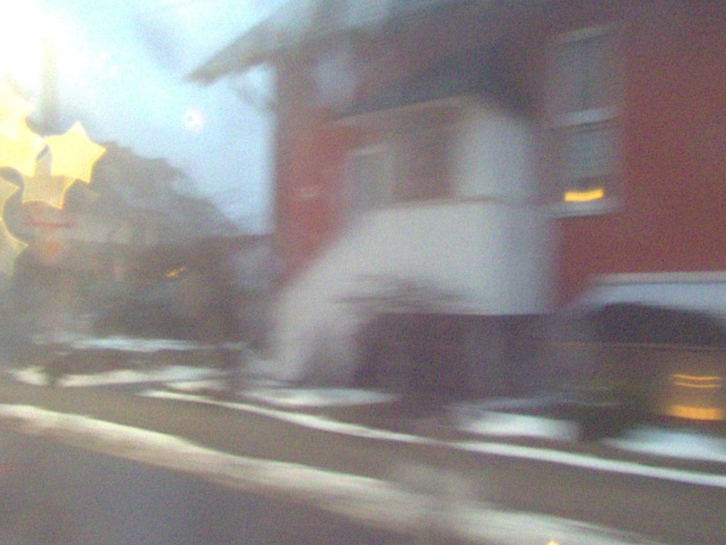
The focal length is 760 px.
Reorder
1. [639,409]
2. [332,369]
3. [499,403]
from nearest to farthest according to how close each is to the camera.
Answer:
[639,409], [499,403], [332,369]

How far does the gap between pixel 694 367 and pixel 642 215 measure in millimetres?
1789

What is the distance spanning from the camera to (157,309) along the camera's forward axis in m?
12.3

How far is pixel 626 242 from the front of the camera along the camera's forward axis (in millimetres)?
9390

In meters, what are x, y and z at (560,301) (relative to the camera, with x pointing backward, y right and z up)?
(-9.81, 2.47, -0.35)

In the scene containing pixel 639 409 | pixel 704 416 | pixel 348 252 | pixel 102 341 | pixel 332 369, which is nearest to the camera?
pixel 639 409

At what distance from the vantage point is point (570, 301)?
9.75m

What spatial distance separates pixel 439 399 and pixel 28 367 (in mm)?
7609

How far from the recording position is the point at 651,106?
924cm

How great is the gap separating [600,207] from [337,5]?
8848 millimetres

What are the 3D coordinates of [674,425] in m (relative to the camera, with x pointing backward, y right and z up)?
(-6.67, 2.63, -1.27)

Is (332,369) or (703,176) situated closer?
(703,176)

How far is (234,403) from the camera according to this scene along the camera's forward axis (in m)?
9.38

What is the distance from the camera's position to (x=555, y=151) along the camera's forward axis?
9946mm

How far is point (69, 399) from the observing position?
32.0 ft

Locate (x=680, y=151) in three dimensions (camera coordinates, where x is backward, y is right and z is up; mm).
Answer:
(-9009, 3589, 1321)

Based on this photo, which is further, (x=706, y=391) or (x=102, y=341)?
(x=102, y=341)

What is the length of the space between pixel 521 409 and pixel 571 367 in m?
2.01

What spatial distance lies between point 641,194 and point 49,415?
754 centimetres

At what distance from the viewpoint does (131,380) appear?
1162cm

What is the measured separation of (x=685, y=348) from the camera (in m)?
7.57

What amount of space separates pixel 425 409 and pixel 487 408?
845mm
